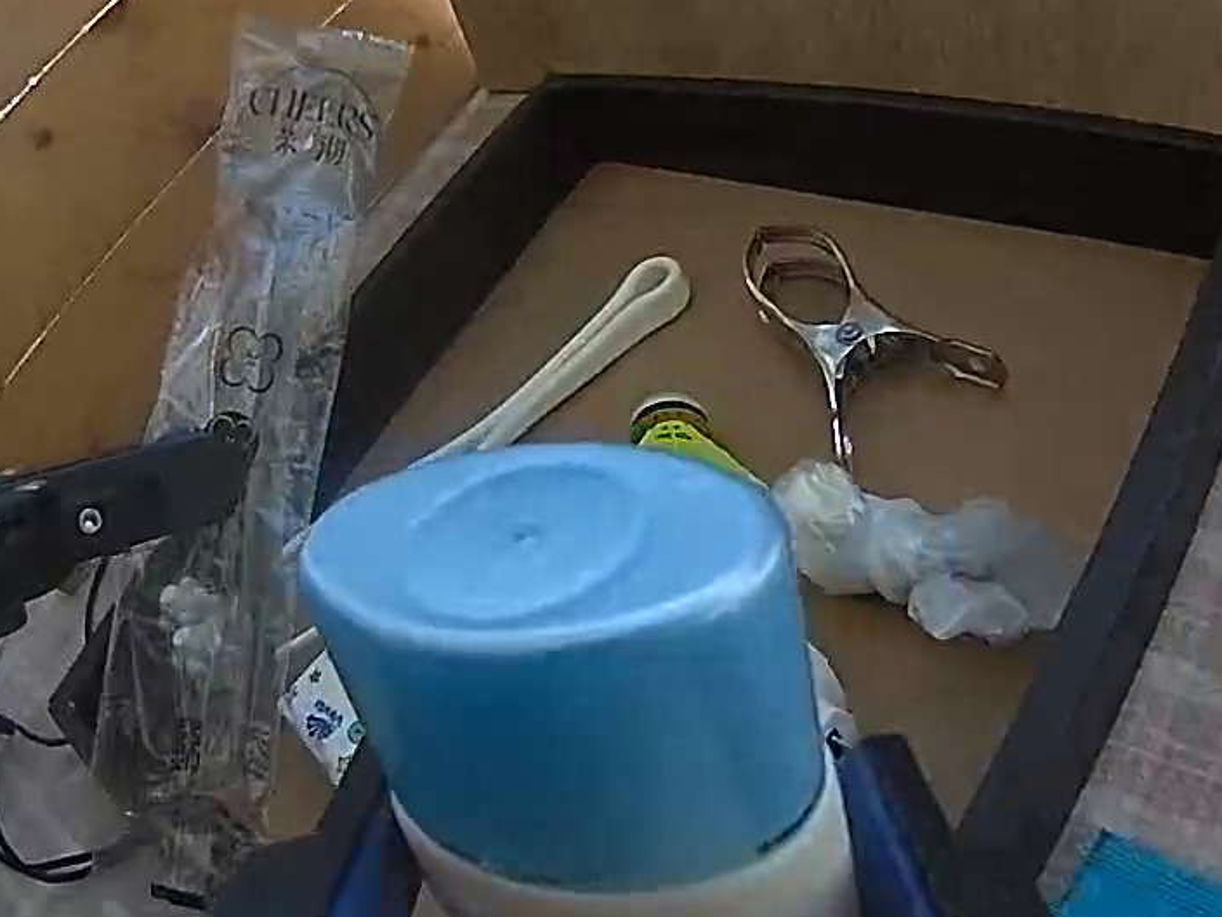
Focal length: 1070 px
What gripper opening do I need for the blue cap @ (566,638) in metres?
0.039
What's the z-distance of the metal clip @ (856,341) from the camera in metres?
0.337
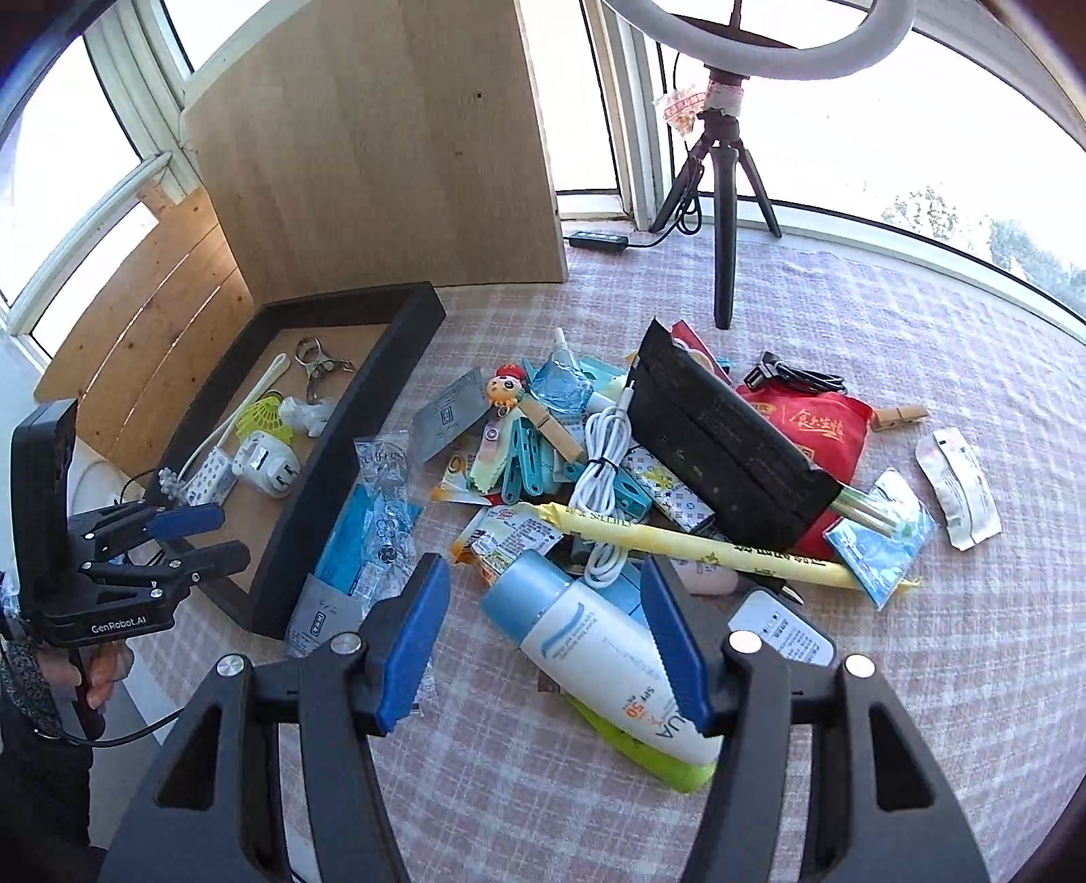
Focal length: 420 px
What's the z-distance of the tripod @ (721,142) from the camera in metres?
0.251
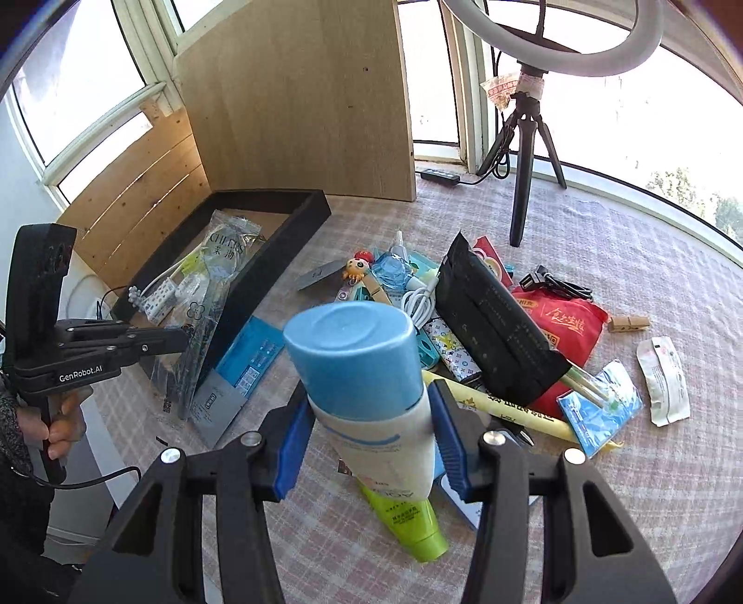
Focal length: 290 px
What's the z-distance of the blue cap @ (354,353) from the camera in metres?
0.081
